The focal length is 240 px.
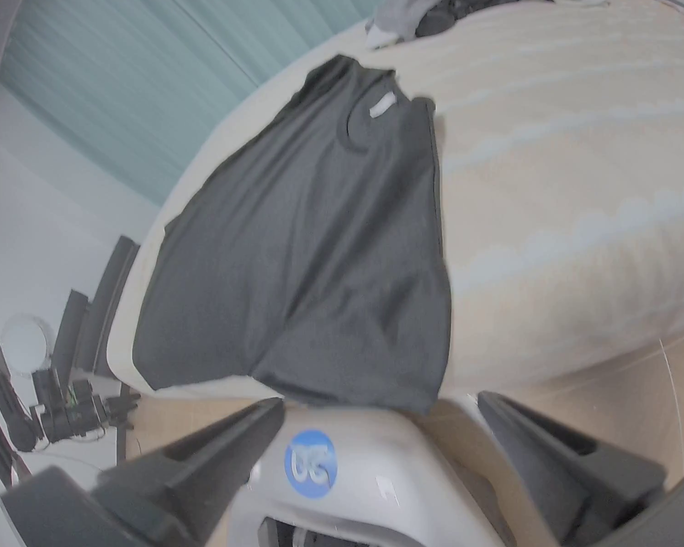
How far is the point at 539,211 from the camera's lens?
0.09 meters

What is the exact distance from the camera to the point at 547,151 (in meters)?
0.10

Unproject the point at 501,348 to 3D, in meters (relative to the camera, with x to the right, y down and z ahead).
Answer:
(0.087, 0.041, 0.109)

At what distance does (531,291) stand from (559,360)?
0.07 meters

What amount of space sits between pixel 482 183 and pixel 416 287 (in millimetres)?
74

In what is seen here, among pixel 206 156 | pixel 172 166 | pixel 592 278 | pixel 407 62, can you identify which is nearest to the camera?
pixel 592 278

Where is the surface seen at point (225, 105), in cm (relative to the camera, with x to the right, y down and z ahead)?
(-85.8, -117.6, 140.7)

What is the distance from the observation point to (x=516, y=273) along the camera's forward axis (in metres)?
0.09

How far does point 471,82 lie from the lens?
16.4cm

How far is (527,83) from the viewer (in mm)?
127

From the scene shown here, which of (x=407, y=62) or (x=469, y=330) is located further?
(x=407, y=62)

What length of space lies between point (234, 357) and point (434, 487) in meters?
0.25

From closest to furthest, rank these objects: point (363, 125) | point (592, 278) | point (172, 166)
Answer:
1. point (592, 278)
2. point (363, 125)
3. point (172, 166)

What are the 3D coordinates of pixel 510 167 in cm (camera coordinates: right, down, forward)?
(9.6, -6.3, 11.0)

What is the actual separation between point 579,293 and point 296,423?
353 mm

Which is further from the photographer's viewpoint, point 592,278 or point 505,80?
point 505,80

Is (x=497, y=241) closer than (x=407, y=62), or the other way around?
(x=497, y=241)

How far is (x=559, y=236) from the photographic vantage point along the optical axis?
0.08m

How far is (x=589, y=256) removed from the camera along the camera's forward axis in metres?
0.07

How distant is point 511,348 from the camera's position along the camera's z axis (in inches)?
4.25

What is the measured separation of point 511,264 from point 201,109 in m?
2.10

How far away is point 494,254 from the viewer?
10.1 centimetres

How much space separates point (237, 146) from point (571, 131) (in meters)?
0.61
